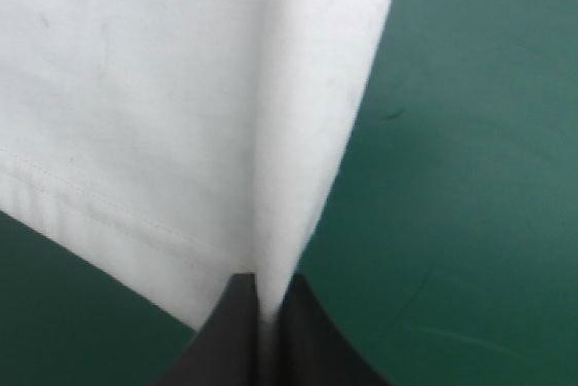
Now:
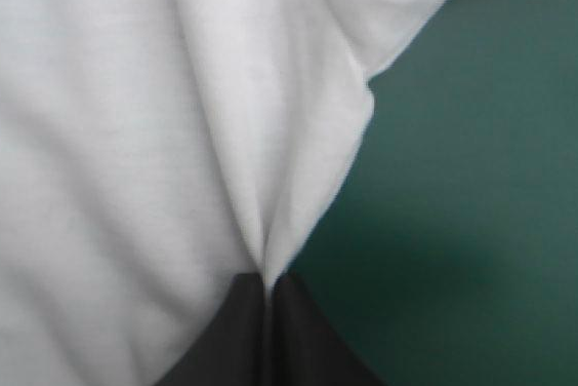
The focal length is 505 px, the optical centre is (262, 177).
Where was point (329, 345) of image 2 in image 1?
on the gripper
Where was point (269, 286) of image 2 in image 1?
on the gripper
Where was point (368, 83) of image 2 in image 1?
out of view
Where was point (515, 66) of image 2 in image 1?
out of view
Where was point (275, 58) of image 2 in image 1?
out of view
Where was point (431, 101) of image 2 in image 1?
out of view
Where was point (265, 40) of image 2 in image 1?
out of view
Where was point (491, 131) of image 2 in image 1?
out of view
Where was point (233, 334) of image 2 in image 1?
on the gripper
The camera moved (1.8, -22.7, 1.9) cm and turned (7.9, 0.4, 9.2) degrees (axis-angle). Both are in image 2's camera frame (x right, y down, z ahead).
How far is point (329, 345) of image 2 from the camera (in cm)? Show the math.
Match in image 1: it moves with the camera, so can't triangulate
Depth by eye ~ 8.7 cm
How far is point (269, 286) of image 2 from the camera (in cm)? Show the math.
Match in image 1: it moves with the camera, so can't triangulate
Depth by eye ~ 11.2 cm
